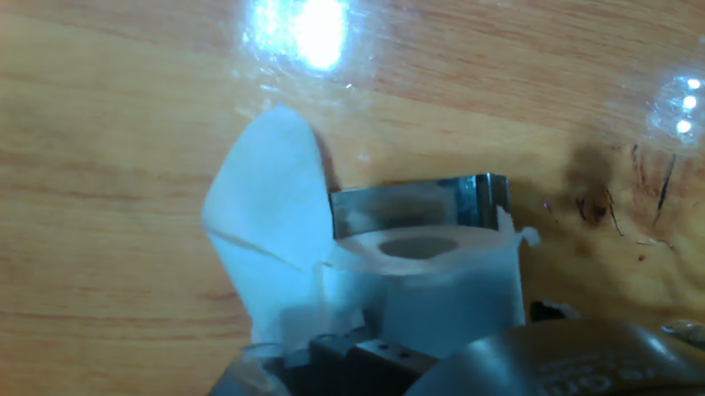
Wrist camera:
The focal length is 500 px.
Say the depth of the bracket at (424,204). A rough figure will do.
293 millimeters
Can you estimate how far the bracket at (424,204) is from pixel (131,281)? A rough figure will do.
182 millimeters
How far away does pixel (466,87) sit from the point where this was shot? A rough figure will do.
285 millimeters
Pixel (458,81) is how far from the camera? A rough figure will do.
285 millimeters
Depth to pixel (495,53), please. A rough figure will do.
282 millimeters
